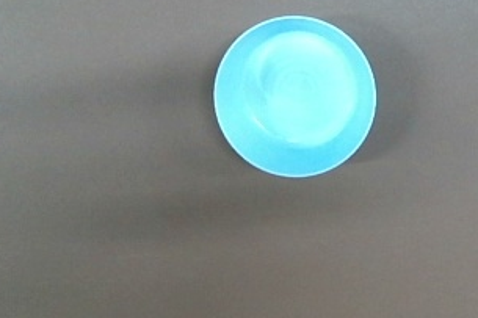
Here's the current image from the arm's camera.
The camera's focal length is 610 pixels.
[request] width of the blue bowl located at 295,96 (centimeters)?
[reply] 12.1 centimeters, roughly.
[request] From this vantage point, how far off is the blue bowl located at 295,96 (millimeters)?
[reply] Close to 489 millimeters.
